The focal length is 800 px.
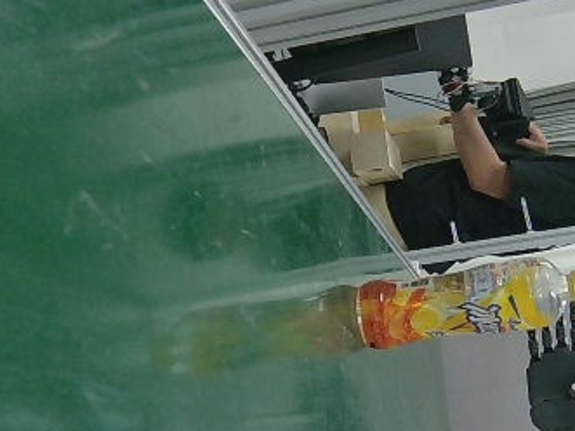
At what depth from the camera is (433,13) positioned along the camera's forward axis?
2.315ft

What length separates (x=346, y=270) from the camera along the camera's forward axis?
0.713 m

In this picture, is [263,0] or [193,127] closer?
[193,127]

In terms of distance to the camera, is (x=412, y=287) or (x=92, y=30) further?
(x=412, y=287)

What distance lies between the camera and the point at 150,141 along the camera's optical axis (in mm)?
332

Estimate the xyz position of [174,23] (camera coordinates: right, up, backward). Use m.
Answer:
(-0.051, 0.088, -0.383)

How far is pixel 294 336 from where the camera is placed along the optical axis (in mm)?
499

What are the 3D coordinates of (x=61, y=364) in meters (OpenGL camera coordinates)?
(-0.065, -0.043, -0.240)

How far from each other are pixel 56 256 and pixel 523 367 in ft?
5.107

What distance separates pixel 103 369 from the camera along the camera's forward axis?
0.263 metres

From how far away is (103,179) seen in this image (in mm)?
285

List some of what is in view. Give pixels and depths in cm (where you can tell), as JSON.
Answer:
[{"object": "person", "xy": [551, 174], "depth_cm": 185.4}, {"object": "bottle", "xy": [464, 303]}]

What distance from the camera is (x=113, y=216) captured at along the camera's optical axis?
0.288 m

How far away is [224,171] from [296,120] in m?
0.207

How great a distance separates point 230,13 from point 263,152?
82 millimetres

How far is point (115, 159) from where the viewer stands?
29.7 cm

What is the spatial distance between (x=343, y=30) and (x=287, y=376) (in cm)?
37.3

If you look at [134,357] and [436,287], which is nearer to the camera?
[134,357]
